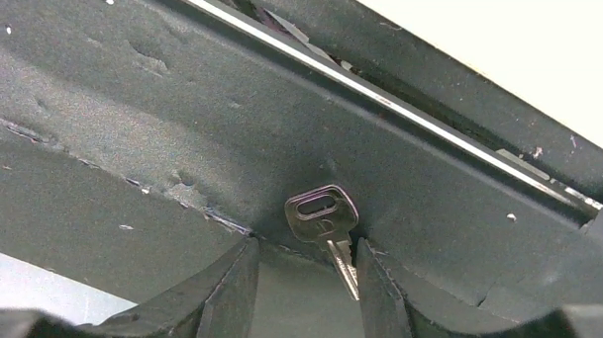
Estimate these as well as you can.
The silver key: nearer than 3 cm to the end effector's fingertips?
yes
